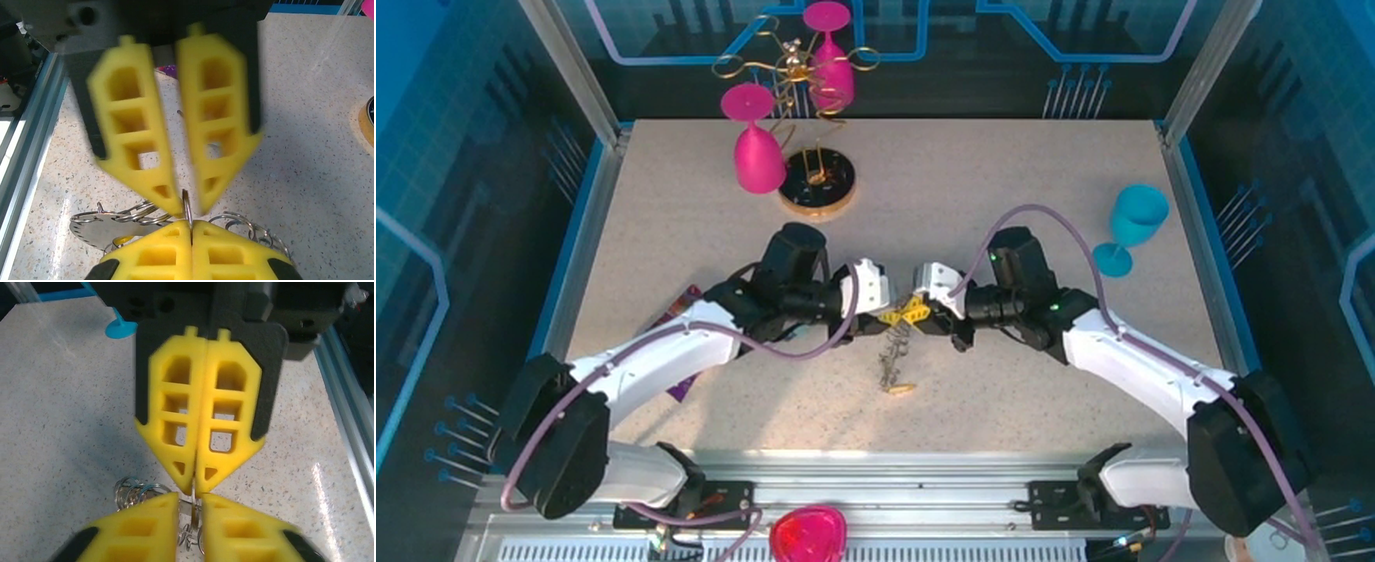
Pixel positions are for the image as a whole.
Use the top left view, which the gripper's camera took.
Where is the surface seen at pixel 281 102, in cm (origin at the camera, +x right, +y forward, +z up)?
(15.4, 38.9, 6.1)

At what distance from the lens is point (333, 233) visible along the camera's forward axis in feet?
0.853

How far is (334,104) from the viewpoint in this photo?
1.303 feet

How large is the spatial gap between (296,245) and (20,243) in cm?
28.0

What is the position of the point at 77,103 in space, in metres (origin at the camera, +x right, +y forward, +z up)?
(-0.036, 0.078, 0.012)

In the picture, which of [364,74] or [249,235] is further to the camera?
[364,74]

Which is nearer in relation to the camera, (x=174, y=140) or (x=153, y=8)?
(x=153, y=8)

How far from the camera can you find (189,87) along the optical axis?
0.080 m

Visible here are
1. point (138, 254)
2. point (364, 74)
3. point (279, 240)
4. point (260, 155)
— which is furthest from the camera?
point (364, 74)

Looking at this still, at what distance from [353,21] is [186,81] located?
0.727 metres

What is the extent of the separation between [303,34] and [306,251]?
0.479m

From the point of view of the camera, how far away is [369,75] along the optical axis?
1.503 feet

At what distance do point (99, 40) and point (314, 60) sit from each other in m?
0.502

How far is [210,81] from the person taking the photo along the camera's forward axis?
0.090 metres

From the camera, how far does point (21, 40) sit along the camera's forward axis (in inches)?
13.49

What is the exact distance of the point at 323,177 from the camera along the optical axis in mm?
305

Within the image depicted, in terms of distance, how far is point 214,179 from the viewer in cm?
8.9

